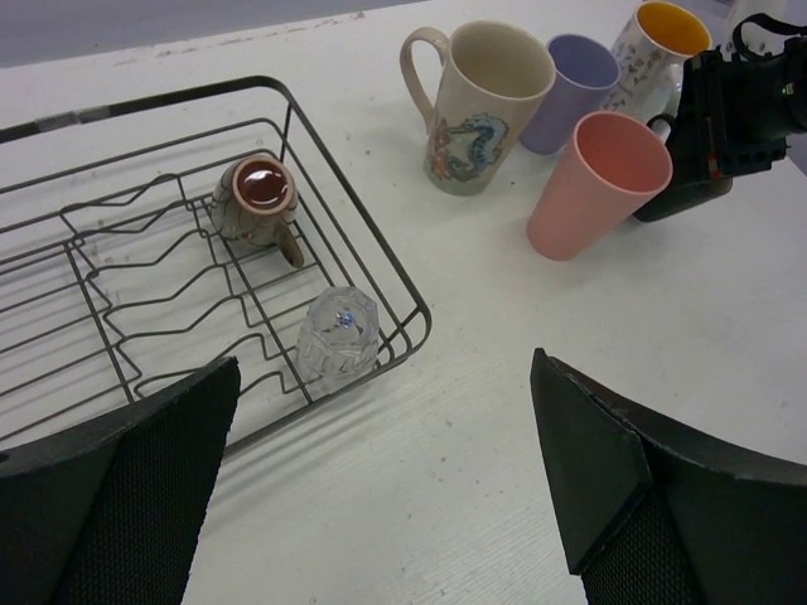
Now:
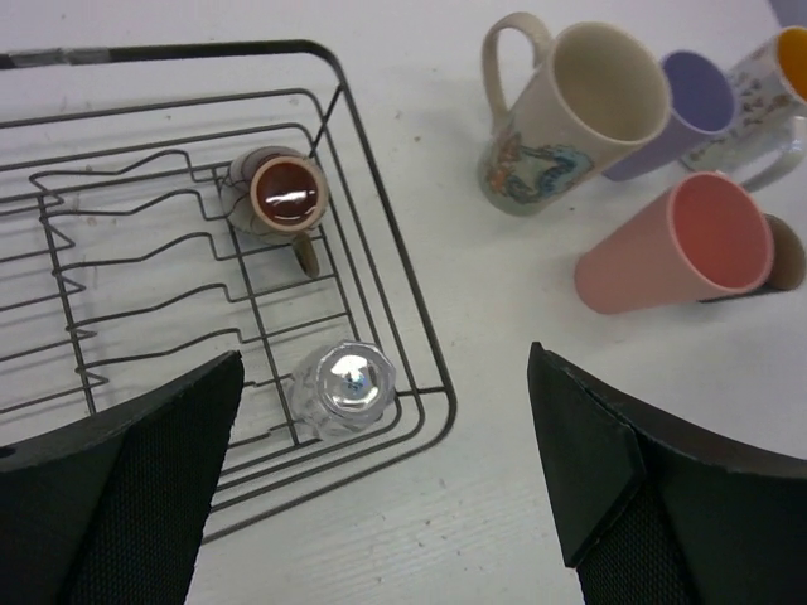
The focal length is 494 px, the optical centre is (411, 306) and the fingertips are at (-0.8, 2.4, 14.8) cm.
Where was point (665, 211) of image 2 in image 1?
[573, 147]
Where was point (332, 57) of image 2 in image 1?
[279, 85]
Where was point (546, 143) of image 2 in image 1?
[465, 117]
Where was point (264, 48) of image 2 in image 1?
[227, 87]
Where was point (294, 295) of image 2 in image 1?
[287, 290]
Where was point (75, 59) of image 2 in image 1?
[84, 118]
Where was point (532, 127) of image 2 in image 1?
[451, 109]
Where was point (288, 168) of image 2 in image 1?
[259, 164]
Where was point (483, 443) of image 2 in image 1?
[478, 384]
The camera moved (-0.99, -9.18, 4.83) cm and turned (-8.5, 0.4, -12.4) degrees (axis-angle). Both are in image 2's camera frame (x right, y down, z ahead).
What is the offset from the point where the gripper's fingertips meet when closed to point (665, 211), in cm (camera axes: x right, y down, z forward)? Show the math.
In image 1: (573, 147)
Lens distortion: small
Without the rotation = (573, 147) rotated by (8.5, -0.4, 12.4) degrees = (618, 104)
Shift in y = 104 - 211 = -107 px
Pixels from centre = 104 - 306 = -202 px
Depth = (focal length * move down - pixels from centre * move ahead) / shift = (494 * (-9.18) - (-202) * 4.83) / (-107) = (-4534.92 - (-975.66)) / (-107) = -3559.26 / (-107) = 33.3 cm
Right of the camera ≈ 17.4 cm
Down from the camera ≈ -6.5 cm
Offset = (right, down, depth) - fingertips = (17.4, -6.5, 33.3) - (-0.8, 2.4, 14.8) = (18.2, -8.9, 18.5) cm
Would the fingertips close on that exact spot? no
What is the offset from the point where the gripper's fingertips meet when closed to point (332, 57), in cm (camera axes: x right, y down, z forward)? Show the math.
In image 1: (279, 85)
Lens distortion: small
Without the rotation = (279, 85) rotated by (8.5, -0.4, 12.4) degrees = (327, -37)
Shift in y = -37 - 57 = -94 px
Pixels from centre = -37 - 306 = -343 px
Depth = (focal length * move down - pixels from centre * move ahead) / shift = (494 * (-9.18) - (-343) * 4.83) / (-94) = (-4534.92 - (-1656.69)) / (-94) = -2878.23 / (-94) = 30.6 cm
Right of the camera ≈ -4.9 cm
Down from the camera ≈ -15.7 cm
Offset = (right, down, depth) - fingertips = (-4.9, -15.7, 30.6) - (-0.8, 2.4, 14.8) = (-4.1, -18.1, 15.8) cm
Would the fingertips close on that exact spot? no
